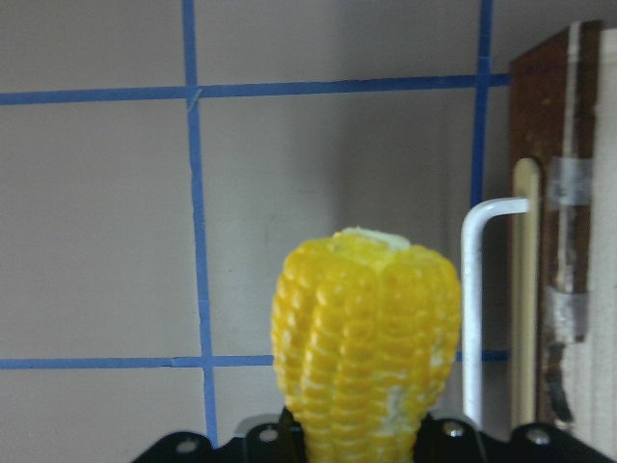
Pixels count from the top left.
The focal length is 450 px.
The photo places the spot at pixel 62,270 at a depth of 16.2in.
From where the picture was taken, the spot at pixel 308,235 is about 15.6in away.
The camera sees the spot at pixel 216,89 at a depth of 14.9in.
